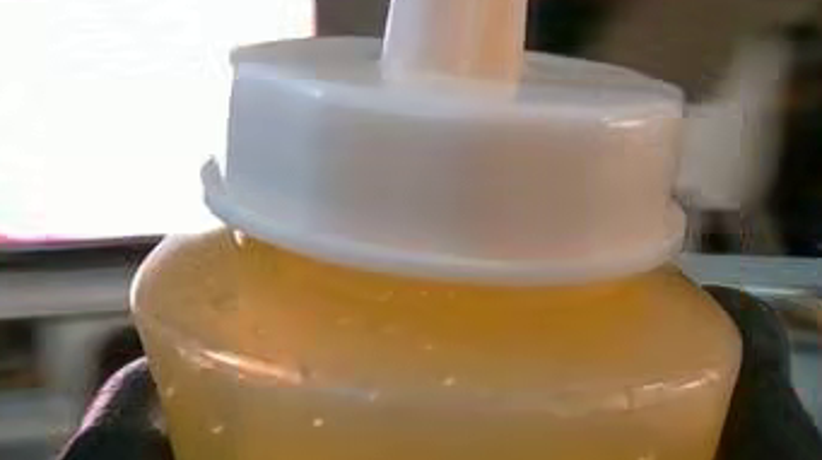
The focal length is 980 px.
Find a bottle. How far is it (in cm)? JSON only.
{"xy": [442, 372], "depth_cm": 6.0}
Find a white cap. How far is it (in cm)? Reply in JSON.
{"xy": [442, 155], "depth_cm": 5.9}
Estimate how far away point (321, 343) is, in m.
0.061
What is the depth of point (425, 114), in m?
0.059
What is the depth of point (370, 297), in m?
0.063
